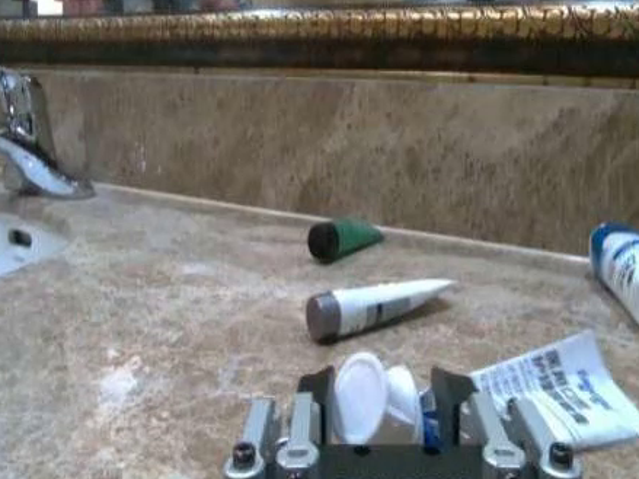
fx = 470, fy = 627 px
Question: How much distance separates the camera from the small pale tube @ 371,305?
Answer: Roughly 0.307 m

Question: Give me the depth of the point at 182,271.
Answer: Roughly 0.409 m

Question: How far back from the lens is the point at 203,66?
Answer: Roughly 0.617 m

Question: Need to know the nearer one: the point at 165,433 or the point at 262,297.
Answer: The point at 165,433

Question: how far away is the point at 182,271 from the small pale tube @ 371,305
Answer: Roughly 0.180 m

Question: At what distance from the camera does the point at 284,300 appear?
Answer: Roughly 0.359 m

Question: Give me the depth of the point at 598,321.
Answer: Roughly 0.321 m

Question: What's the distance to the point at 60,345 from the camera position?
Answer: Roughly 0.299 m

